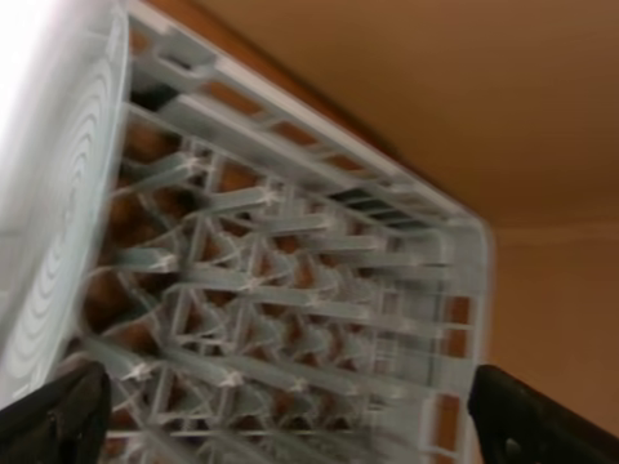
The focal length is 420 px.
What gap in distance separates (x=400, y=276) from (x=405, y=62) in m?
0.208

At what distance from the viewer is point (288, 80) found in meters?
0.394

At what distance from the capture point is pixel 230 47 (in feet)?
1.136

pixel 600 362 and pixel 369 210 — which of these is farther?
pixel 600 362

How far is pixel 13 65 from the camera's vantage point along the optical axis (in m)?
0.226

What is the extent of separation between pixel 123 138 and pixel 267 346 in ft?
0.623

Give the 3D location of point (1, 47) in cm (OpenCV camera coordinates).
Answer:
(-17.2, -10.4, 22.3)

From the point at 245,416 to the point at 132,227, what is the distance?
6.60 inches

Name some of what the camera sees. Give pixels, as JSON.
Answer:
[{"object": "plate", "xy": [50, 232]}]

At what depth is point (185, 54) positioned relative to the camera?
22.0 cm

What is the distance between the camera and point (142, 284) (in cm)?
27.4

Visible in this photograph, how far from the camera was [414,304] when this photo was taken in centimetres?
45.4

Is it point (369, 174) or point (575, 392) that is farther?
point (575, 392)

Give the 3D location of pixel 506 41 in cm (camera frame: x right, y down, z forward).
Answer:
(14.6, -14.2, 31.6)

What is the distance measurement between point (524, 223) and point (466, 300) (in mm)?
240

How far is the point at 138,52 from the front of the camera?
21.9 centimetres

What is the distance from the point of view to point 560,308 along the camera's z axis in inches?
21.50

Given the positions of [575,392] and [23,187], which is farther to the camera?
[575,392]
